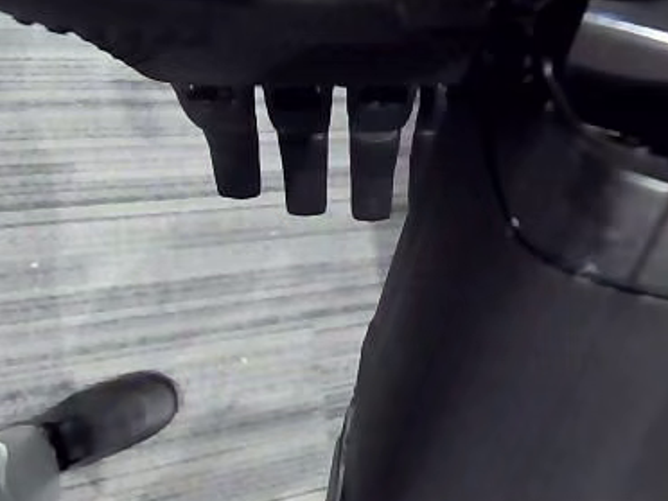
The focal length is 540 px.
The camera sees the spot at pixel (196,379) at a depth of 62 cm.
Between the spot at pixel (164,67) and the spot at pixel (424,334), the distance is 5 cm.
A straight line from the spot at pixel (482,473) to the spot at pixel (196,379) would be 58 cm long.
